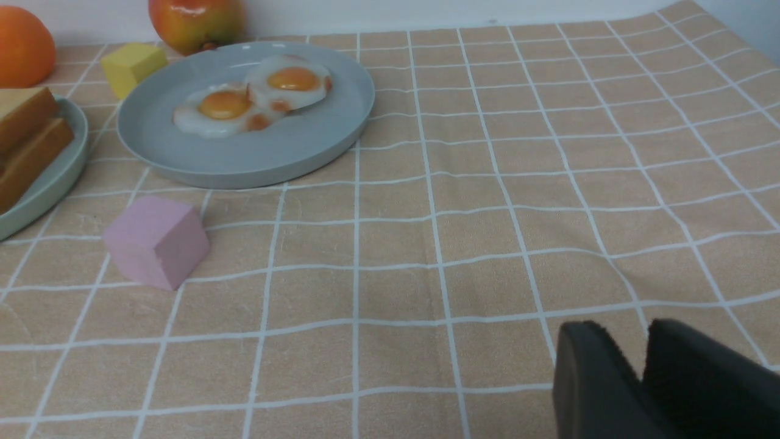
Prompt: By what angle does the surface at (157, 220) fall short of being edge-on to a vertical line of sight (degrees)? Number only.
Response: 89

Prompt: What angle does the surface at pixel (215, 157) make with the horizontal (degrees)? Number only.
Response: 2

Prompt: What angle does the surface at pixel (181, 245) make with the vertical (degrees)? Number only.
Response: 1

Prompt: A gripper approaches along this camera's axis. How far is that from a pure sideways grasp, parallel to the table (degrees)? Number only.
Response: 42

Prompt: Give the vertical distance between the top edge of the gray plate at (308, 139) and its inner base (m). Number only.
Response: 0.02

